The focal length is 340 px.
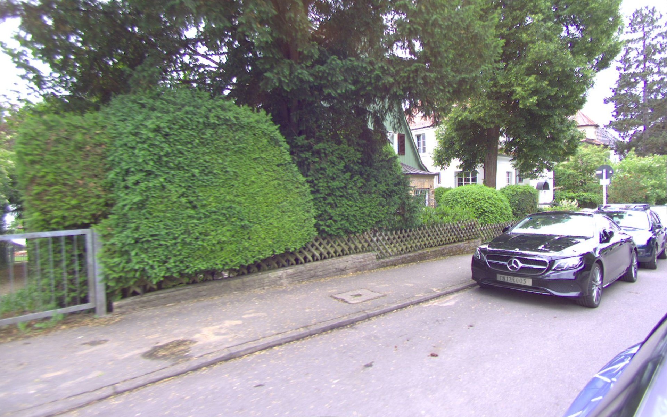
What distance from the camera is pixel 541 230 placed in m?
6.49

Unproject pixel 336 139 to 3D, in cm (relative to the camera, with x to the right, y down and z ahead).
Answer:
(18, -141, 779)

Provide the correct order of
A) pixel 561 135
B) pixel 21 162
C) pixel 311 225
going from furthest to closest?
1. pixel 561 135
2. pixel 311 225
3. pixel 21 162

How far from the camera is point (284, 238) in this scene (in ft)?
19.6

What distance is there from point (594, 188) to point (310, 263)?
32.9 meters

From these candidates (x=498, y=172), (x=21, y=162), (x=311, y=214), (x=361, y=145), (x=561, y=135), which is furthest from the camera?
(x=498, y=172)

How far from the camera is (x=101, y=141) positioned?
455 cm

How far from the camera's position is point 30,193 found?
415cm

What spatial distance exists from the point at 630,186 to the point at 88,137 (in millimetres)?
31298

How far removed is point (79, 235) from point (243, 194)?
88.3 inches

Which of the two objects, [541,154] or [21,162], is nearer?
[21,162]

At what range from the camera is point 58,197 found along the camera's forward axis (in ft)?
13.9

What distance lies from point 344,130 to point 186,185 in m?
3.74

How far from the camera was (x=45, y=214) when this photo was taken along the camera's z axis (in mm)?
4269

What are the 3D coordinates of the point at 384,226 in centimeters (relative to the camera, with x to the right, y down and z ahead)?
(142, 53, 885)

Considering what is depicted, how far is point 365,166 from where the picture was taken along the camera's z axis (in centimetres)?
782

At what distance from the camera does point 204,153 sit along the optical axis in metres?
5.03

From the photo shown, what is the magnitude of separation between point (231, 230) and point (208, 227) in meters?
0.36

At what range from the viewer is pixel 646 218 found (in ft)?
32.8

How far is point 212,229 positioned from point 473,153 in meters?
20.4

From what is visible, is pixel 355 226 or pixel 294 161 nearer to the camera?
pixel 294 161

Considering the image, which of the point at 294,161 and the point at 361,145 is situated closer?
the point at 294,161

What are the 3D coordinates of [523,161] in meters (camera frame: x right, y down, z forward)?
(12.20, -2.62, 21.63)
